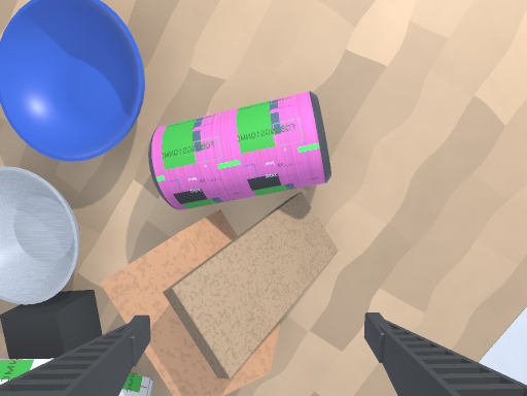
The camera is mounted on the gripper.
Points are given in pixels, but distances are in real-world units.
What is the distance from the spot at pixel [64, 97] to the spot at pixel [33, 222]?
around 12.1 cm

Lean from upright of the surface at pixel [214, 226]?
around 0°

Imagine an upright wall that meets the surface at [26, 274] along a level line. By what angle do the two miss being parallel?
around 44°

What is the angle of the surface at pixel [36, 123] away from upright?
around 34°

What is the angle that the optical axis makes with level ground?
around 78°

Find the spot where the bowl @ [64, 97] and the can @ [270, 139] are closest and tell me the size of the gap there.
around 2.2 cm

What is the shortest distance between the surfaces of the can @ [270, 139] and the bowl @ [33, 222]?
around 8.9 cm

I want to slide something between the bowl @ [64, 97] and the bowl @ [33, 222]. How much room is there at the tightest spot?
around 1.7 cm

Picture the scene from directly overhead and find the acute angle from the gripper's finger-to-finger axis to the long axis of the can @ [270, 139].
around 11°

